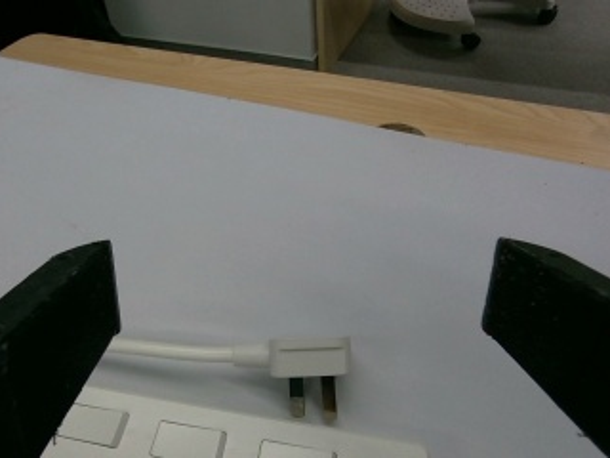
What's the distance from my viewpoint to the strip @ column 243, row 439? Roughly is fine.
Its depth is about 162 mm.
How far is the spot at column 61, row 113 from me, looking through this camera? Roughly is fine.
Roughly 371 mm.
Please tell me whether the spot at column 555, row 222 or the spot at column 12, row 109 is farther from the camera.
Farther: the spot at column 12, row 109
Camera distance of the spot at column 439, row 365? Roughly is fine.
Roughly 207 mm.
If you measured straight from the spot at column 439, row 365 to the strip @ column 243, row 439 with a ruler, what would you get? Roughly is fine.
About 101 mm apart.
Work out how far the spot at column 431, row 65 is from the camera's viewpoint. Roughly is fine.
It's 1495 mm away.
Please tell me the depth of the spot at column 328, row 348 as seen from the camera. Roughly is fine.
177 mm.
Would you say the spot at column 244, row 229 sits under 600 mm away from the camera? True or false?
true
